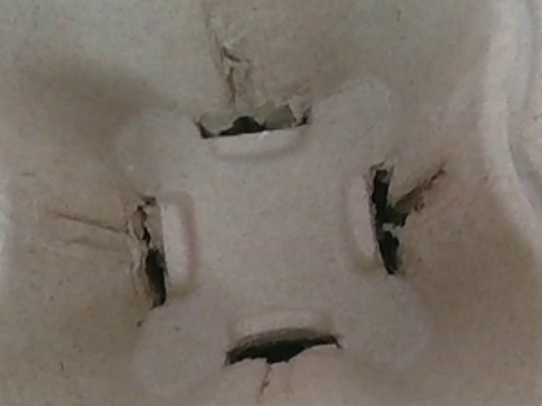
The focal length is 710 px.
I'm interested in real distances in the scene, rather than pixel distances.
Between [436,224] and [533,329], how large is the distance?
2.8 centimetres

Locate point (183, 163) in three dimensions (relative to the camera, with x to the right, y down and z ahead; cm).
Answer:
(-1.7, -0.7, 14.1)

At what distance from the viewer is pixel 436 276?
12.0 centimetres

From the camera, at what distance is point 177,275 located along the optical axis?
13.6 cm

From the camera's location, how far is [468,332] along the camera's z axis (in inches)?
4.33

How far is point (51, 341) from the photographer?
11.2cm

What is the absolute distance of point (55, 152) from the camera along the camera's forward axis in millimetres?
121

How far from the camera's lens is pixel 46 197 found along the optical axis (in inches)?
4.53

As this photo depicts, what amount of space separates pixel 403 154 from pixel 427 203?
0.49 inches

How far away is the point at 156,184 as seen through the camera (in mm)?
139

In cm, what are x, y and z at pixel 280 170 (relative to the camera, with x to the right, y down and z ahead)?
(0.2, -0.6, 14.0)

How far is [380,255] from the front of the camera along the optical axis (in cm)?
13.4

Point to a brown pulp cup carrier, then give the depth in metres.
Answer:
(248,258), 0.137 metres

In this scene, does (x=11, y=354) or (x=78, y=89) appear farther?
(x=78, y=89)

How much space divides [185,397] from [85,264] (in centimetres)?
2.8

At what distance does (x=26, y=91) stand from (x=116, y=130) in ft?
0.062

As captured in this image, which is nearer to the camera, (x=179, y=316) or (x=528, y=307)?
(x=528, y=307)
